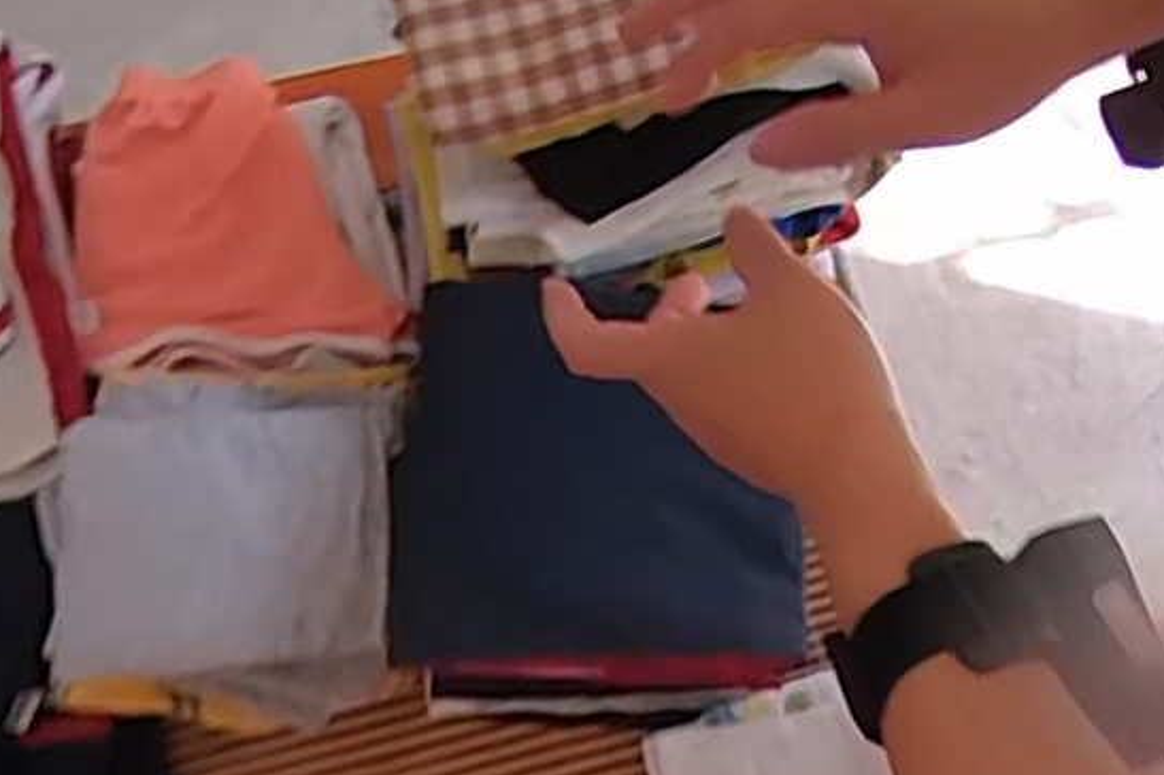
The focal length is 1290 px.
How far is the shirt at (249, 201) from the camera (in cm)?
82.0
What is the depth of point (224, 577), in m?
0.589
